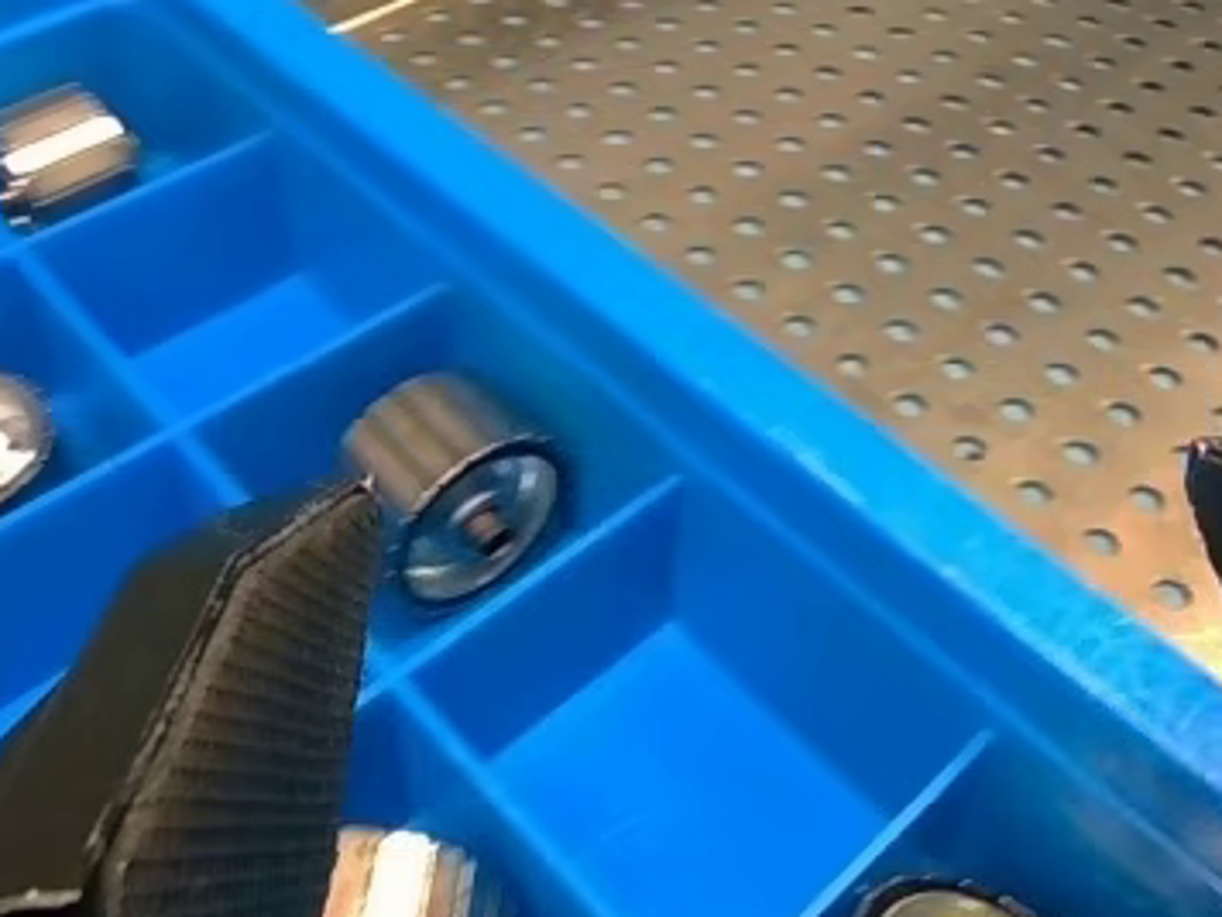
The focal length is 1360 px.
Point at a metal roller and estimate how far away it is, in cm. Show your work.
Pixel: (468, 482)
Edges: (395, 534), (510, 420)
Size in the image = sqrt((510 - 395)^2 + (534 - 420)^2) = 162 px
Physical size ≈ 2.4 cm
Depth = focal length * physical size / size in the image = 1360 * 2.4 / 162 = 20.1 cm
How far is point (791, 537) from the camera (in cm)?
18.4
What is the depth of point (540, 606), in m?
0.190
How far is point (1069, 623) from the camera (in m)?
0.159
